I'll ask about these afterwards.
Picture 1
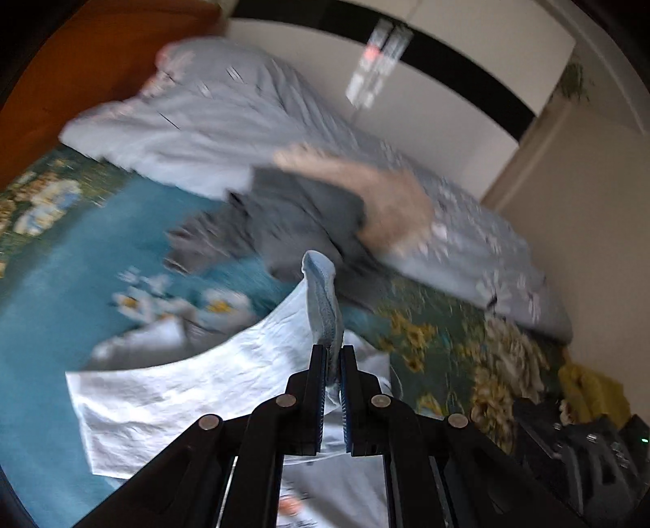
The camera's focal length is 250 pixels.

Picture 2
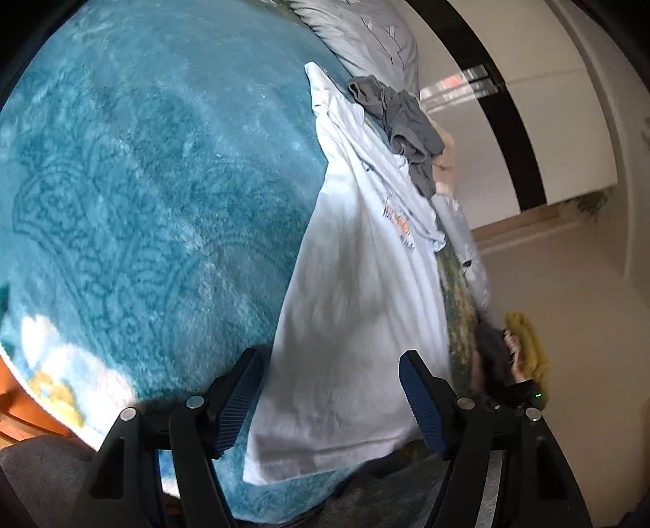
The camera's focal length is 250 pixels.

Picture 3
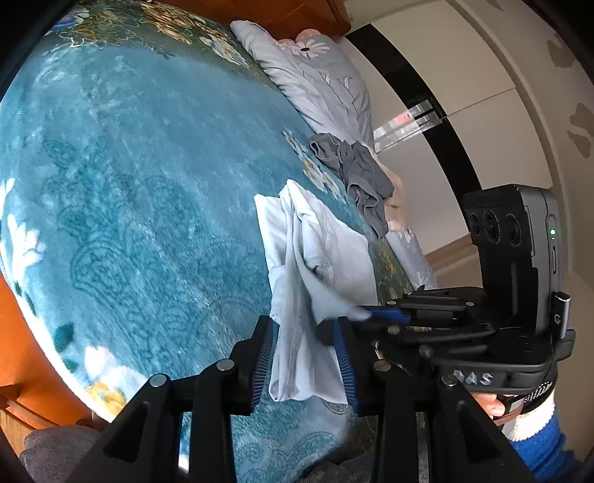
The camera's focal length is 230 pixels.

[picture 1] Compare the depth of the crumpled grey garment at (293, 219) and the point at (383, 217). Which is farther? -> the point at (383, 217)
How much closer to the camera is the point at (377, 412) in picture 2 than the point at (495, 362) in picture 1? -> 0.231 metres
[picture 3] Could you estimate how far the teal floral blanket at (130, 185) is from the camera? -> 0.124 metres
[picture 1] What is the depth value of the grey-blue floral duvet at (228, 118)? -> 0.491 metres
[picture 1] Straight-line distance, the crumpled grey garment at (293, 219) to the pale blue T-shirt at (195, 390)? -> 0.250 metres
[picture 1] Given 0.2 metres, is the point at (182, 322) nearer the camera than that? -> nope
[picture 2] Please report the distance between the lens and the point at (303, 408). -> 0.121 metres
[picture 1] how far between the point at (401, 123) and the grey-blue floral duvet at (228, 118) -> 1.115 metres
